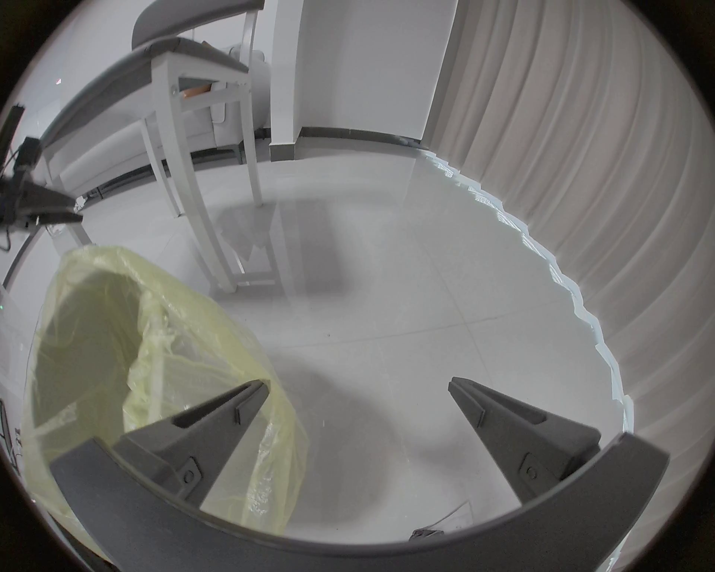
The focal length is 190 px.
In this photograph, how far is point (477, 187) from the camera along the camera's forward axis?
1062mm

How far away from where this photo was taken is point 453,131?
1.12m

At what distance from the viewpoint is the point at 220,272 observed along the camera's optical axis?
32.6cm

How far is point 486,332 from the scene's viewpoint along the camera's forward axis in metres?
0.40

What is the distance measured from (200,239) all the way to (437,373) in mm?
478

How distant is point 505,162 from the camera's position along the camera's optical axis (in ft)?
2.67

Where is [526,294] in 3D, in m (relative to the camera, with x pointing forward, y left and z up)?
(0.506, -0.547, -0.026)

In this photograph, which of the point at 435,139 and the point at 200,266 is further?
the point at 435,139

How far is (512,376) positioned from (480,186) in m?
1.20

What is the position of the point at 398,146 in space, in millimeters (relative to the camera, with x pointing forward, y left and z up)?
(1517, -370, 1282)

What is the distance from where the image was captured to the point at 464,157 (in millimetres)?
1102

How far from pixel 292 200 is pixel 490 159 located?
119.9cm

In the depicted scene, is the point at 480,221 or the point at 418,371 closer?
the point at 418,371

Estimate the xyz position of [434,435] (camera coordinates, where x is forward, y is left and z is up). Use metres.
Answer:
(0.257, -0.125, -0.245)

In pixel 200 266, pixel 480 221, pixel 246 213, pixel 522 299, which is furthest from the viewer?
pixel 480 221

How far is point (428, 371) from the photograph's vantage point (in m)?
0.33

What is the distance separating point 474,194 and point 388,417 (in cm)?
128.2

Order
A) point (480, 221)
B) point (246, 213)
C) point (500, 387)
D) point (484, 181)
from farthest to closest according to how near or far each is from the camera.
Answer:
point (484, 181), point (480, 221), point (246, 213), point (500, 387)

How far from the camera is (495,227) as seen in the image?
77.1 centimetres

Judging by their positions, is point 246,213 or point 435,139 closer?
point 246,213

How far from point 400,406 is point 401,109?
2036 millimetres

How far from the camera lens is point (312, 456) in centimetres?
22.2

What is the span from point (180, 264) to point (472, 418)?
634 millimetres
